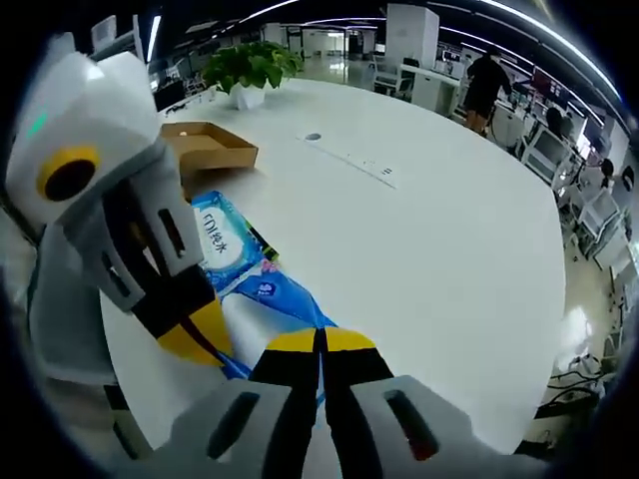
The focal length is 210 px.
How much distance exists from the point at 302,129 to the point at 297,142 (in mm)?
80

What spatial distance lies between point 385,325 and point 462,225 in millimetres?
224

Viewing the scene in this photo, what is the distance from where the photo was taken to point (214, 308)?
0.100 meters

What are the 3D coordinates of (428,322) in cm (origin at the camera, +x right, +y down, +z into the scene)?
(12.7, 10.2, 20.8)

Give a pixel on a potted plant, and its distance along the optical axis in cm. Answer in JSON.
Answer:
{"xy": [250, 69], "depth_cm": 53.4}

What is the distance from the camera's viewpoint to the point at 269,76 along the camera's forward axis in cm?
57.9

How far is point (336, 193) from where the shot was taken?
1.136 feet

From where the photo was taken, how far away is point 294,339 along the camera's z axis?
3.58 inches

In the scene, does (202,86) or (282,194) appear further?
(202,86)

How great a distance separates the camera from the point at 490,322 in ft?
0.634

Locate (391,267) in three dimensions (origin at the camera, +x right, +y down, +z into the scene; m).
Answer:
(0.092, 0.041, 0.256)

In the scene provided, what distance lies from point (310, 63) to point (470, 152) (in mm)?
5747

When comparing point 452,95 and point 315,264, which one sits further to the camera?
point 452,95

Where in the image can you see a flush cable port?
[314,137]

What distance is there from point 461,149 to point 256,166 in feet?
1.844

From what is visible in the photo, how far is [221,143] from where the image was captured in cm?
45.8

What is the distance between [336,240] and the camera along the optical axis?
11.24 inches

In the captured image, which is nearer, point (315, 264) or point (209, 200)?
point (315, 264)

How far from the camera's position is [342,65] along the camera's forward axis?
403.3 centimetres

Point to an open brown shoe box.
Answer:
(205, 146)
